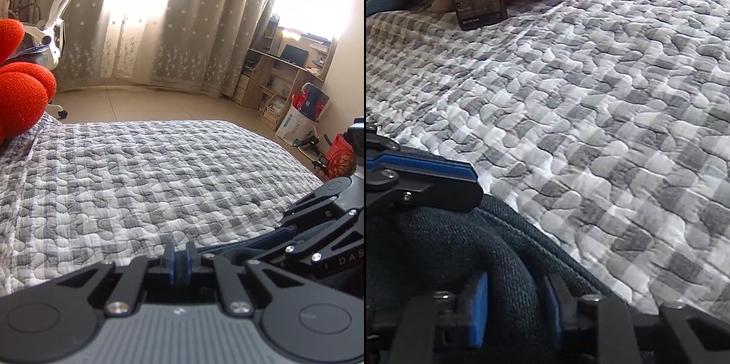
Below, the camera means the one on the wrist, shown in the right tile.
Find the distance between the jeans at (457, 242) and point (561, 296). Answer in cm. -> 6.2 cm.
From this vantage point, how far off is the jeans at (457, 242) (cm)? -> 15.7 cm.
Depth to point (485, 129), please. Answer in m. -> 0.289 m.
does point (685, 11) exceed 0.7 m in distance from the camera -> Nope.
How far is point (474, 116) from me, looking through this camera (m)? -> 0.303 m.
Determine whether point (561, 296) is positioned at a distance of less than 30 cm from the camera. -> Yep.
